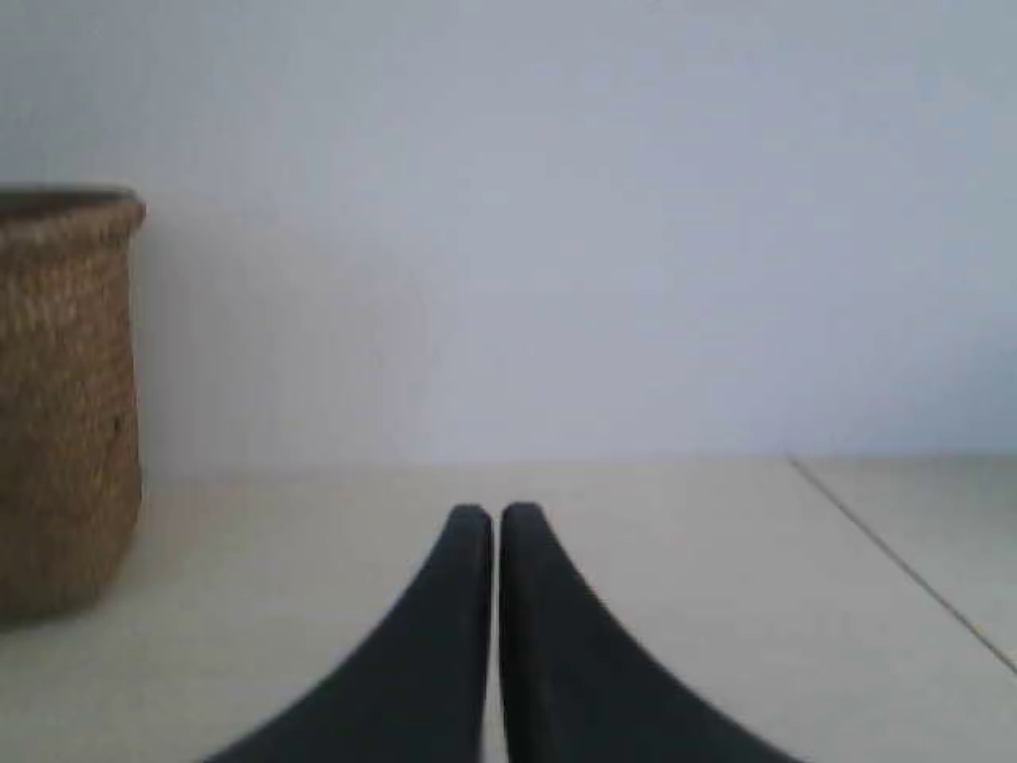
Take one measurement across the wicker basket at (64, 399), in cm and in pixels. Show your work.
Actual span ≈ 29.7 cm
Edges: (73, 188), (73, 609)
Apparent span = 609 − 188 = 421 px
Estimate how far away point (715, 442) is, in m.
0.725
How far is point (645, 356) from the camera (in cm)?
68.7
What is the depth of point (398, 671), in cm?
7.2
